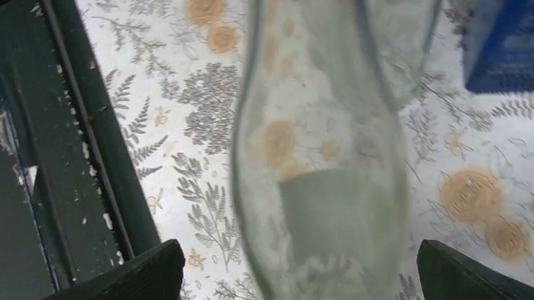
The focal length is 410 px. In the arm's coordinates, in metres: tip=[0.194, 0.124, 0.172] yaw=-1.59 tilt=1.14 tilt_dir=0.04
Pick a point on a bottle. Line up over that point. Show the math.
Bottle: at (321, 275)
Going straight down, the gripper lands at: (332, 280)
Offset right in the picture: about -0.008 m
Offset up in the picture: about 0.003 m
Picture right, in the arm's axes = (cos(yaw), sin(yaw)) = (cos(-1.59), sin(-1.59)) = (-0.019, -1.000)
Picture up, in the arm's axes = (-sin(yaw), cos(yaw)) = (1.000, -0.019)
Move = offset right * picture right + offset up * picture up = -0.008 * (-0.019, -1.000) + 0.003 * (1.000, -0.019) = (0.003, 0.008) m
Goal = tip + move = (0.194, 0.124) + (0.003, 0.008) = (0.197, 0.132) m
Distance to move = sqrt(0.003^2 + 0.008^2) = 0.009 m
Lined up already (within 0.02 m)? 0.009 < 0.02, so yes
